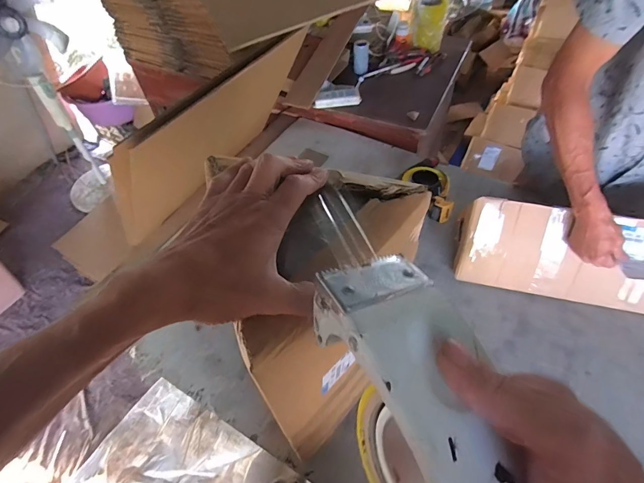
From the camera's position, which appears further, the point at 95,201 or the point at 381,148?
the point at 95,201

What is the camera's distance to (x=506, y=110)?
1.997m

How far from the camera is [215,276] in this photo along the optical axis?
236mm

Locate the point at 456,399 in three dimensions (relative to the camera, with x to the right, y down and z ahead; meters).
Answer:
(0.063, 0.074, 0.172)

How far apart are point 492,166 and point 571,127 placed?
1484 millimetres

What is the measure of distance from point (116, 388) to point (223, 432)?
18.83 inches

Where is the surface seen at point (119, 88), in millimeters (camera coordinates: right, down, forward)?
(-1021, -770, 1850)

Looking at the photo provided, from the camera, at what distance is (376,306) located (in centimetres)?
19.8

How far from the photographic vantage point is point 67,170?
2.066 m

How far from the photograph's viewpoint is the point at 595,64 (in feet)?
2.122

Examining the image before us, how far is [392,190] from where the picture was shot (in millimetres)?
318

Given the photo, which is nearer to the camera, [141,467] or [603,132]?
[603,132]

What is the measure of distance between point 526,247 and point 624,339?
0.963 ft

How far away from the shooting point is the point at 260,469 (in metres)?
1.275

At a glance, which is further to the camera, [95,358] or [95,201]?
[95,201]

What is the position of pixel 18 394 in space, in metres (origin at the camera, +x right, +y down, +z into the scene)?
(-0.179, 0.090, 0.216)

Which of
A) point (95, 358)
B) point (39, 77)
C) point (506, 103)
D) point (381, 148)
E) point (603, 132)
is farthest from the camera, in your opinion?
point (506, 103)

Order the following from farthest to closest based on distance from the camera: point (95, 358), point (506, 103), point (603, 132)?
1. point (506, 103)
2. point (603, 132)
3. point (95, 358)

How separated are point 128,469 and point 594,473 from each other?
154.6 centimetres

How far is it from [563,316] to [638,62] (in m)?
0.530

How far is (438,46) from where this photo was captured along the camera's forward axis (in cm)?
139.7

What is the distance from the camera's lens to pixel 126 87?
1.866 metres

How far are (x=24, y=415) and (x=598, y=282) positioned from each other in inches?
39.24
